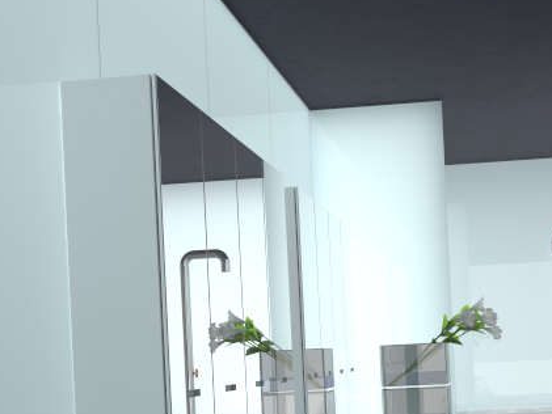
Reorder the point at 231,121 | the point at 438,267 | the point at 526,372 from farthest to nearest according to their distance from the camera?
the point at 526,372 → the point at 438,267 → the point at 231,121

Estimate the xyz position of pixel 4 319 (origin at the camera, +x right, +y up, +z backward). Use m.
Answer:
(-0.94, -0.39, -4.08)

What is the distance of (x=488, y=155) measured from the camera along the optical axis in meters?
14.3

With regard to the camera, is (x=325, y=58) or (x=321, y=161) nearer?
(x=325, y=58)

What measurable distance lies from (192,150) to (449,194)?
989 cm

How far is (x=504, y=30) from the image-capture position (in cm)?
881

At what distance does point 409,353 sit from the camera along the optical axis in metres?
10.0

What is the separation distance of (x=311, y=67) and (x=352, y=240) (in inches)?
79.5

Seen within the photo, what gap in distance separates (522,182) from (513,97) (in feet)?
12.1

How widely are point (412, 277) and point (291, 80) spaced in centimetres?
221

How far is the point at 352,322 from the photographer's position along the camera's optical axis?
10301 millimetres

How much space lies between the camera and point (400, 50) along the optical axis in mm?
9267

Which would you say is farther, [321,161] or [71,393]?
[321,161]

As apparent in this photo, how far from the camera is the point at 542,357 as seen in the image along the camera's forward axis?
46.9ft

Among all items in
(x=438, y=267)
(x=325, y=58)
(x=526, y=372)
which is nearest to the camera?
(x=325, y=58)

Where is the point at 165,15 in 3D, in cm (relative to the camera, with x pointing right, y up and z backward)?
(-59, 102, -648)

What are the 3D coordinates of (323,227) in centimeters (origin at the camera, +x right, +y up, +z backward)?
(36, -16, -894)

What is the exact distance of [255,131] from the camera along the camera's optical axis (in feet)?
28.4

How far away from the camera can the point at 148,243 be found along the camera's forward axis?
4.66 meters

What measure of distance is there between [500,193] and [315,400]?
7248 mm

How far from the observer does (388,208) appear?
1102cm

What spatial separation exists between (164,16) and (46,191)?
2.13 meters

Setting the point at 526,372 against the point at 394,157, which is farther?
the point at 526,372
